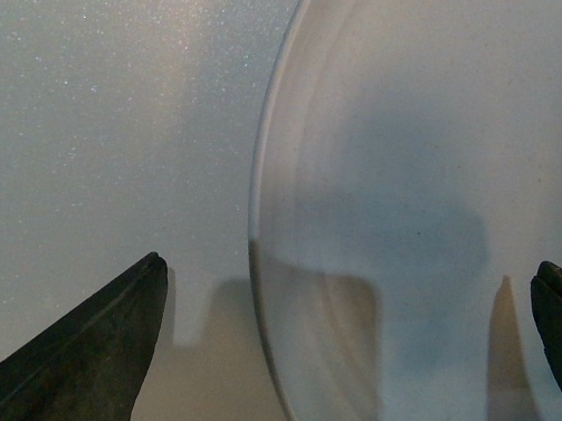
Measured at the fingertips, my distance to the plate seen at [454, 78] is 2 in.
